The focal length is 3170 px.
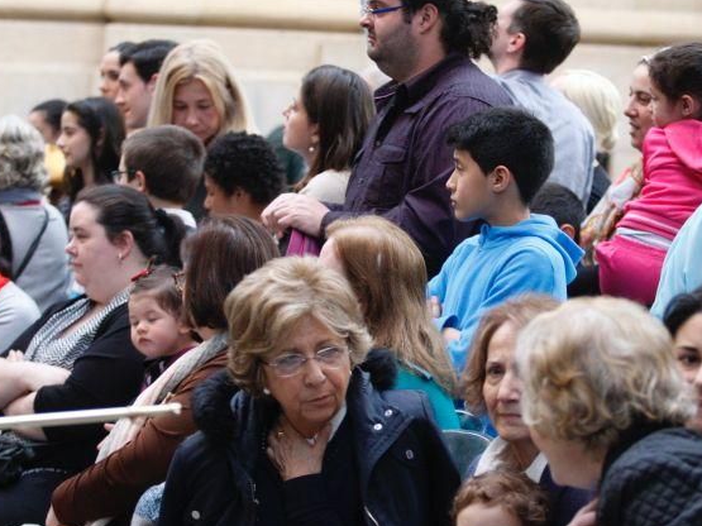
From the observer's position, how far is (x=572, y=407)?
690 centimetres

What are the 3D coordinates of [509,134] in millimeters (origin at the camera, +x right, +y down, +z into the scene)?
(516, -419, 10335)

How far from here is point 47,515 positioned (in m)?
11.5

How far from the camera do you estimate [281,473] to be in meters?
9.19

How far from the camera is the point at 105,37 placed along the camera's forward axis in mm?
21666

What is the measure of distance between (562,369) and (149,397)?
3.81m

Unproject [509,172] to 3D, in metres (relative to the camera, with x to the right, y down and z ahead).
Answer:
(0.51, -0.29, 10.32)

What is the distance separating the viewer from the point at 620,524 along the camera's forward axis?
6634 millimetres

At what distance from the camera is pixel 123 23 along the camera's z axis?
21.5 meters

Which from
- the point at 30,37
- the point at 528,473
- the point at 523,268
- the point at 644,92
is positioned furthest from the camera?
the point at 30,37

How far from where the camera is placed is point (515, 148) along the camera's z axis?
1032 centimetres

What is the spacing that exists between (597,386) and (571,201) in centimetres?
544

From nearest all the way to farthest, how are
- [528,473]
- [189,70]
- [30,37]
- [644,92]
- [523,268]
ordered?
[528,473], [523,268], [644,92], [189,70], [30,37]

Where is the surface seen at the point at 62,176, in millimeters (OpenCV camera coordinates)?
(-1548, -465, 17075)

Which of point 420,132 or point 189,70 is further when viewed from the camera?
point 189,70

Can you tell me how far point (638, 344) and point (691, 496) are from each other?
21.9 inches

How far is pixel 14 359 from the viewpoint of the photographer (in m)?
12.2

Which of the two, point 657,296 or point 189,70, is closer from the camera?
point 657,296

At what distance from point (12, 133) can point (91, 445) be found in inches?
136

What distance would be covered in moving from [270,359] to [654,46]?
47.1 ft

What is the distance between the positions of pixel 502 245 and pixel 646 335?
11.1 ft

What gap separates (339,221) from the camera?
10.5 metres

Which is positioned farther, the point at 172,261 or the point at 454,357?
the point at 172,261
